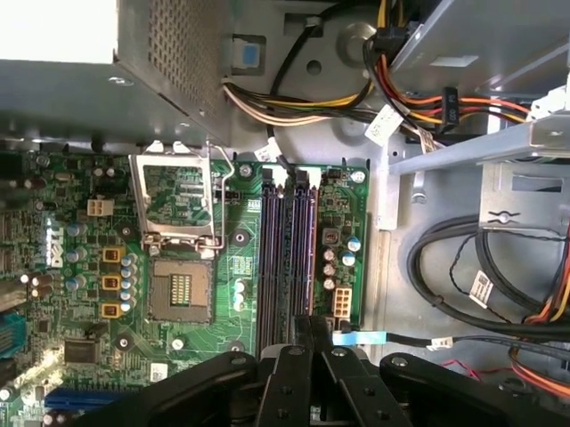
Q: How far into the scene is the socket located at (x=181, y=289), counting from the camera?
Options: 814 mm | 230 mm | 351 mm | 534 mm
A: 230 mm
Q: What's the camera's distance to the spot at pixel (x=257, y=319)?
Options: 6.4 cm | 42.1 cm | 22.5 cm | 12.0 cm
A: 22.5 cm
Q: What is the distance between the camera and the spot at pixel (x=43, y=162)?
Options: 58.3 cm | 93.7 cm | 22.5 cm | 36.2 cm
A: 22.5 cm
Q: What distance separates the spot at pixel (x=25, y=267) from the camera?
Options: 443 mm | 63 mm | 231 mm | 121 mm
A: 231 mm
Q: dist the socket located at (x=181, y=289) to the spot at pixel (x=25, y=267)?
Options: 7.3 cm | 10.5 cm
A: 10.5 cm
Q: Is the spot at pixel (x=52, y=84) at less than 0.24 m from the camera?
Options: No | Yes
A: Yes
